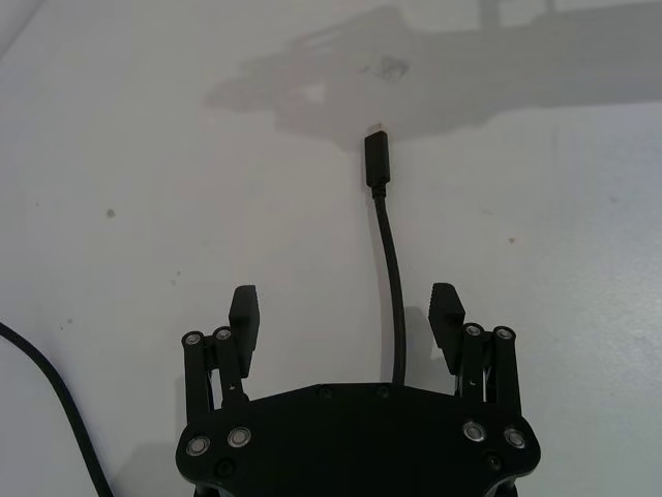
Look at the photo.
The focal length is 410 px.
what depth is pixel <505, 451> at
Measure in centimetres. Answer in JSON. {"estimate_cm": 10}
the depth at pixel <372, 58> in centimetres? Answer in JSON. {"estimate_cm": 24}
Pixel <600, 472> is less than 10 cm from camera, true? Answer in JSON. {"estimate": false}
